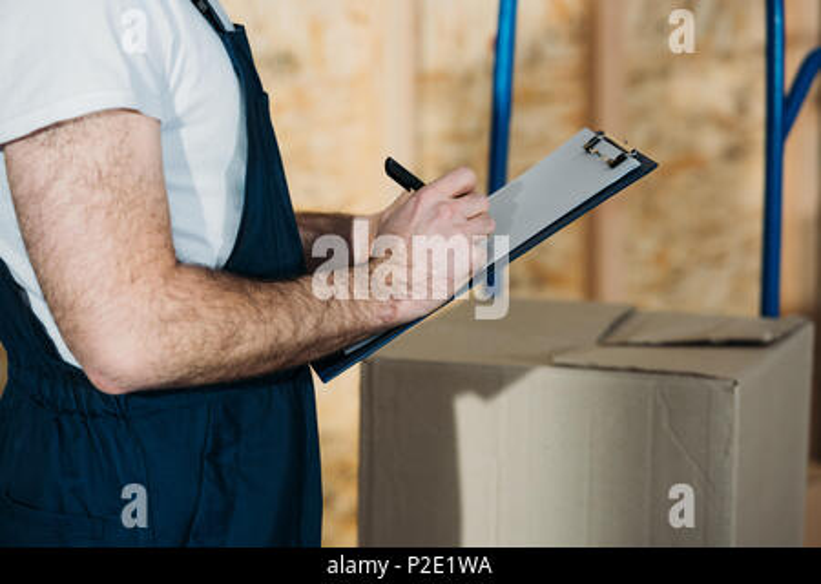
Camera distance of the metal clipboard clip at [604, 154] (m)?
approximately 1.37m

The surface at [473, 477] farther than the surface at [467, 249] by (m)?
approximately 0.27m

Q: distance between the clipboard at [531, 214] and the metal clipboard clip at [604, 154] (m)?
approximately 0.09m

depth check: the surface at [35, 232] vs the clipboard at [531, 214], which is farther
the clipboard at [531, 214]

What's the spatial distance between the surface at [473, 477] and the cardboard box at [586, 429] (m)?
approximately 0.13m

